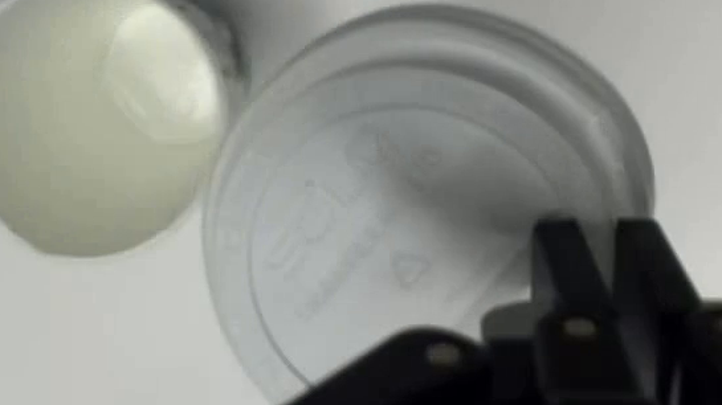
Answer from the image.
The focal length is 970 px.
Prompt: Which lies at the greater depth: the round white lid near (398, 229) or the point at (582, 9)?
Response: The point at (582, 9), by depth.

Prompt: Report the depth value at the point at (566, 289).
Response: 14.1 cm or so.

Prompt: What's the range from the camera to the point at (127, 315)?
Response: Maybe 43.7 cm.

